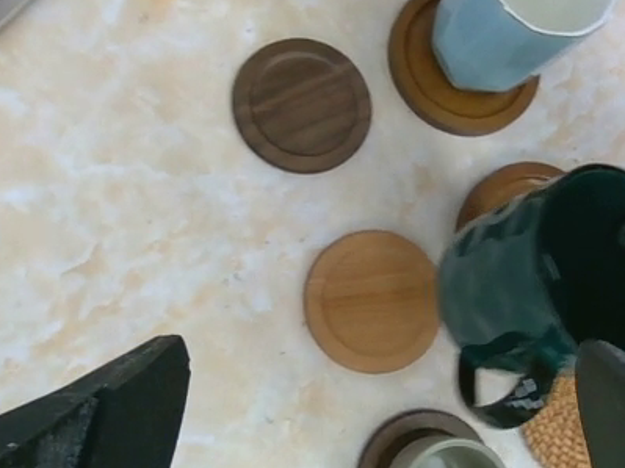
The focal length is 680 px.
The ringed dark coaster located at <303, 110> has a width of 8.9 cm.
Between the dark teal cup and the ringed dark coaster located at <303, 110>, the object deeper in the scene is the ringed dark coaster.
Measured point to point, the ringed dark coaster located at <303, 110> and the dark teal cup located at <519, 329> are 22.5 cm apart.
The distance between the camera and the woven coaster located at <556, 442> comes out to 44.5 cm.
